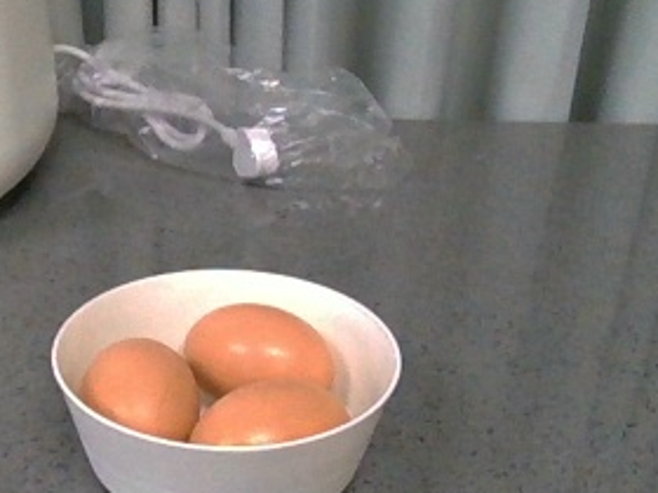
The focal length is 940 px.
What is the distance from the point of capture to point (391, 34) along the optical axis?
2.443 feet

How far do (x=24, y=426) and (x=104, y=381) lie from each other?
59 mm

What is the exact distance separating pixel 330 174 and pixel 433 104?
0.19 m

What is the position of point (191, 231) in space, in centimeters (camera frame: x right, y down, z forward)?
(-7.8, -0.8, 52.6)

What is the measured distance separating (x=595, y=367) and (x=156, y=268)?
214 mm

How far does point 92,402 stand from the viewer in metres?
0.30

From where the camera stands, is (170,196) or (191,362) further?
(170,196)

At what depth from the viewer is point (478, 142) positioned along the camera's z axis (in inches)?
27.67

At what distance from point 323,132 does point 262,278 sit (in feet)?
0.83

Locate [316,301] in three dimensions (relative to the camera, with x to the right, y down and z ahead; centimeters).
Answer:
(-0.6, 2.1, 36.1)

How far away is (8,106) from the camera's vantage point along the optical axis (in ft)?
1.61

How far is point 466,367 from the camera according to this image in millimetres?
411

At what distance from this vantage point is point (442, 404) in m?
0.38

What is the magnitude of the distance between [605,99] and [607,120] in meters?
0.02

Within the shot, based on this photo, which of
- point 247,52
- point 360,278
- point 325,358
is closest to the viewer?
point 325,358

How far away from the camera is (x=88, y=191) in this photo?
1.876 ft

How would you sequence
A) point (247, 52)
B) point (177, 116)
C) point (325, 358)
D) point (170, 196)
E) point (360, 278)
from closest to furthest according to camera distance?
point (325, 358) → point (360, 278) → point (170, 196) → point (177, 116) → point (247, 52)

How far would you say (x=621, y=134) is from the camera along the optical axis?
73.4cm

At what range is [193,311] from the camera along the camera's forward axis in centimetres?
36.3

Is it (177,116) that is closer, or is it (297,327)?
(297,327)

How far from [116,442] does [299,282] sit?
11.2cm

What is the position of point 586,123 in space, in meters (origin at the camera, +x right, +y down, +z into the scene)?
(0.198, -0.094, 0.790)
